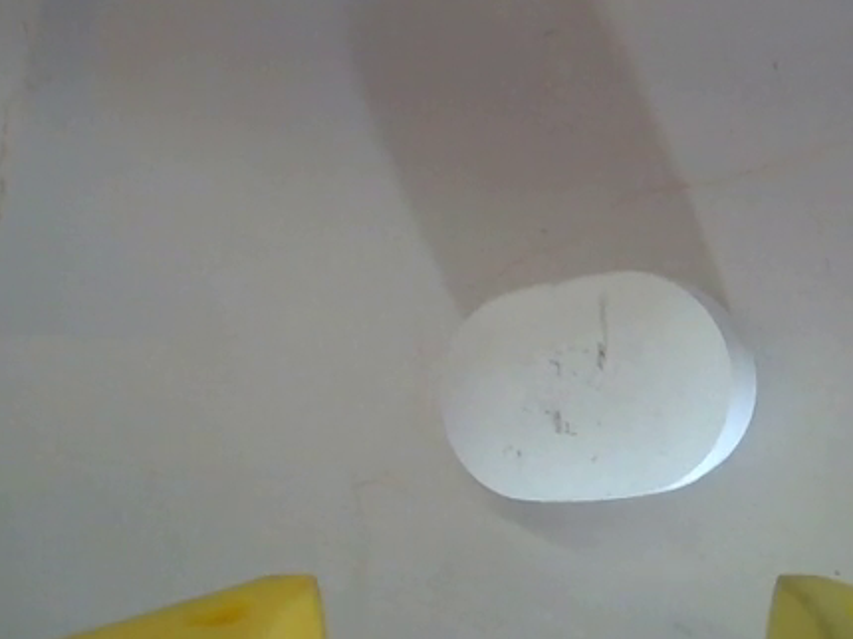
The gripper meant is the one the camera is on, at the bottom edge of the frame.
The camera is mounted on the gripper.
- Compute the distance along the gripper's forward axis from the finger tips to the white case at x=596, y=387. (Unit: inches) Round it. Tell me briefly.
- Still 2 inches.
